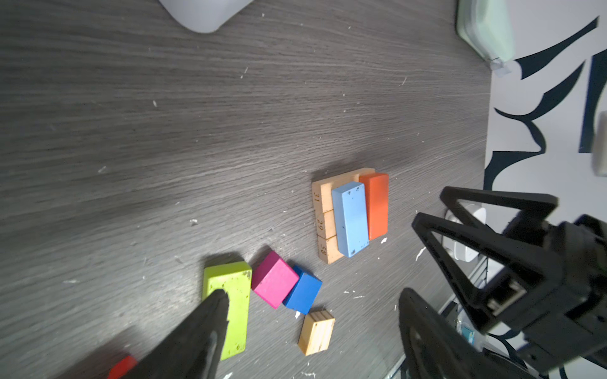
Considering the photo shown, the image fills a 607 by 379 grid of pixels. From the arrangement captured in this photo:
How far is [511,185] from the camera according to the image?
502 millimetres

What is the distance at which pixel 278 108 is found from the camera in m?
0.166

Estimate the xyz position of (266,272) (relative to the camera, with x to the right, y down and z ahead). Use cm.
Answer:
(-3.4, 6.6, 16.4)

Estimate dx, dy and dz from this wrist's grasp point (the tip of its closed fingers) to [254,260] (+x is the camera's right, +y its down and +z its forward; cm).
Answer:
(-4.4, 0.9, 7.6)

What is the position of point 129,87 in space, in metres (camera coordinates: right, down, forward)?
(-0.098, -0.047, 0.114)

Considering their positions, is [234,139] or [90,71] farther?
[234,139]

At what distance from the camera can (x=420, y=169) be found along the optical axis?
31.0cm

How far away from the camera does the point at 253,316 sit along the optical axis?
6.90 inches

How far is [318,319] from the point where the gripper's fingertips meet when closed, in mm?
134

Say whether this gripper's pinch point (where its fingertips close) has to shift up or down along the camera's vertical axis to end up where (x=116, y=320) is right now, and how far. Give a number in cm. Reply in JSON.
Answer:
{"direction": "down", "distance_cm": 2.4}

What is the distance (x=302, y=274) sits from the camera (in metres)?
0.183

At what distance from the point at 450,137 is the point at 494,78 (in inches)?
10.77

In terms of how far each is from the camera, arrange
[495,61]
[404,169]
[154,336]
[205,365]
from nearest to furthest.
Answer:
[205,365] < [154,336] < [404,169] < [495,61]

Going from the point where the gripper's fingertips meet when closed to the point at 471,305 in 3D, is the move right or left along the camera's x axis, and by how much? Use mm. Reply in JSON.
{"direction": "right", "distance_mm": 106}

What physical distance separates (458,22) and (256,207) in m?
0.390

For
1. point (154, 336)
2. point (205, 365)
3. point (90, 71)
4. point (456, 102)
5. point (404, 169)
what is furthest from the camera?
point (456, 102)

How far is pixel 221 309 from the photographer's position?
0.091 meters

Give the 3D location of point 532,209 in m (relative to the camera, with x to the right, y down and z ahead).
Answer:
(0.174, 0.021, 0.166)

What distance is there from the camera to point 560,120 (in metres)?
0.423

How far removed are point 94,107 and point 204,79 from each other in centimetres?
5.6

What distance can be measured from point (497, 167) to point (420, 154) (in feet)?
1.202

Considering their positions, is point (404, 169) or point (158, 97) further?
point (404, 169)

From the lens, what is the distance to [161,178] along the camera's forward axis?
127 mm

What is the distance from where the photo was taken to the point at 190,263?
14.2cm

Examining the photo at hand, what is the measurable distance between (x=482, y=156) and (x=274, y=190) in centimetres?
50.8

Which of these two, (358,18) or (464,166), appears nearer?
(358,18)

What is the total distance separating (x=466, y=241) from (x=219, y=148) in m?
0.175
